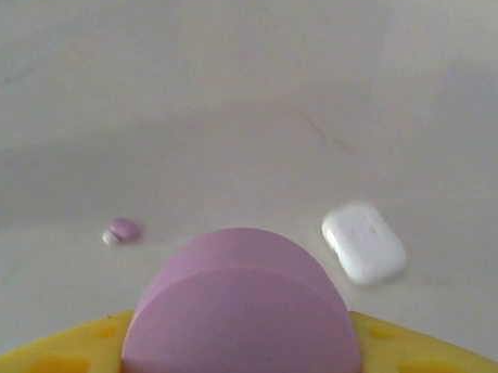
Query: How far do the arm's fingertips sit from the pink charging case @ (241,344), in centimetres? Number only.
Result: 3.0
